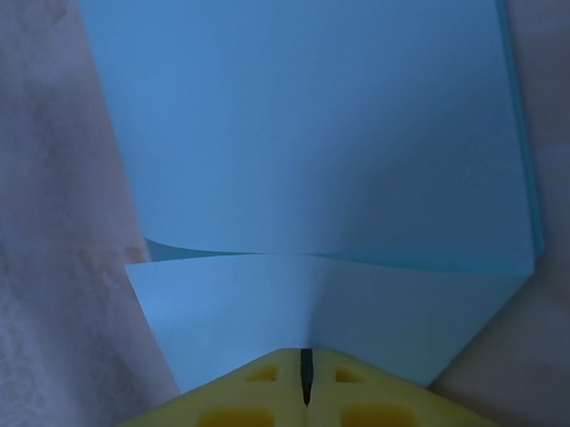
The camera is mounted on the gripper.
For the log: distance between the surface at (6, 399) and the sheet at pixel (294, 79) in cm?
~32.7 cm
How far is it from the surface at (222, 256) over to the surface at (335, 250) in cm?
~3.3 cm
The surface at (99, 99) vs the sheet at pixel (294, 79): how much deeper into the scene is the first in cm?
~5.0 cm
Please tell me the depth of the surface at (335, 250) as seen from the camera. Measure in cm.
~8.6 cm
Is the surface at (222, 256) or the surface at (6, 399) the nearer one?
the surface at (222, 256)
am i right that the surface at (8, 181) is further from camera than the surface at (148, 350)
yes
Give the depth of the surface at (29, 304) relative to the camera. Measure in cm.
~23.0 cm
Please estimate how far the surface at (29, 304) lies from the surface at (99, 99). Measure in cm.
~13.7 cm
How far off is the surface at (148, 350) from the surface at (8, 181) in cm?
~10.3 cm
